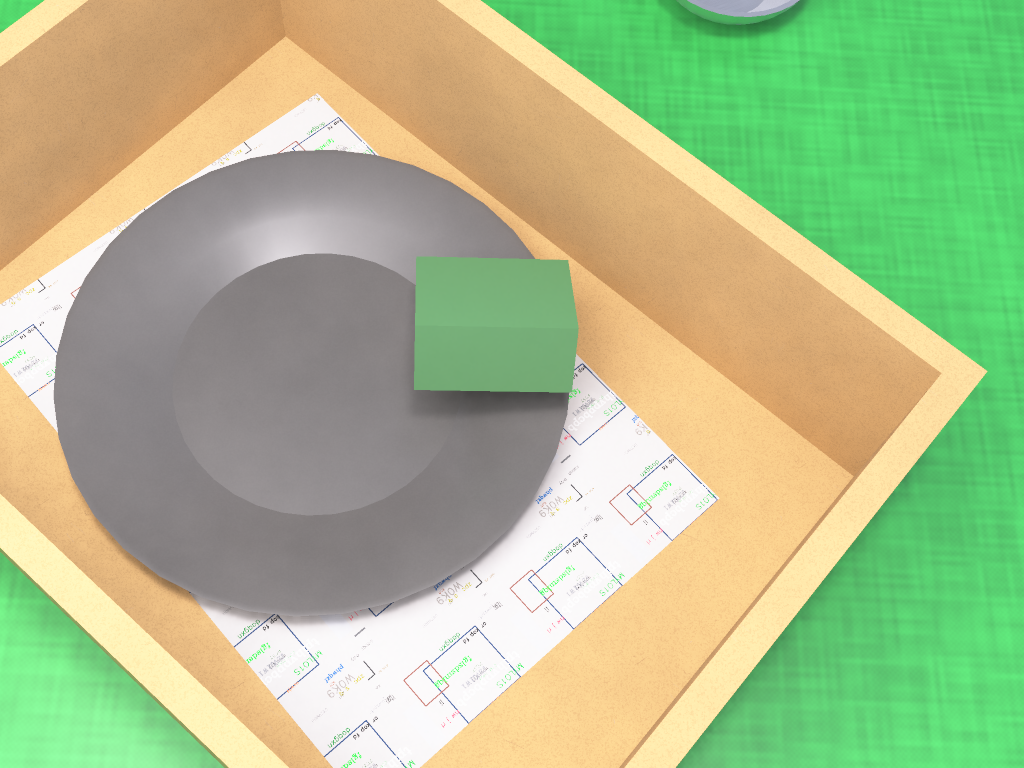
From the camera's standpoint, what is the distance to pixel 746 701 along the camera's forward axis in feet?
1.910

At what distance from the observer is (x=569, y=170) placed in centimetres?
60.5

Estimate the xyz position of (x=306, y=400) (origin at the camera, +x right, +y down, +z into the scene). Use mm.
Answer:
(-96, 8, 620)

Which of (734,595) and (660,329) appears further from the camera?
(660,329)

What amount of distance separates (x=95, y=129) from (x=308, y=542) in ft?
0.734

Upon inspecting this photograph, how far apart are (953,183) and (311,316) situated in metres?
0.344

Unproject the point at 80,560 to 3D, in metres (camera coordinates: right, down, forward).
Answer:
(-0.191, 0.078, 0.587)

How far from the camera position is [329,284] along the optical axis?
2.119ft

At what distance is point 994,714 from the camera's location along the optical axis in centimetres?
58.6

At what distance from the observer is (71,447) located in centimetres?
58.8

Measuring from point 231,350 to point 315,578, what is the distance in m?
0.123

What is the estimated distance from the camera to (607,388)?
25.05 inches

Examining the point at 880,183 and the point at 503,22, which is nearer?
the point at 503,22

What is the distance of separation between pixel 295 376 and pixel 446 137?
0.474ft

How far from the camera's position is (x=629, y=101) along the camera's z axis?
0.710 metres

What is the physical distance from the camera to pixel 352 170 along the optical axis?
2.157 feet

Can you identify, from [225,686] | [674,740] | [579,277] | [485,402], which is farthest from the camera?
[579,277]
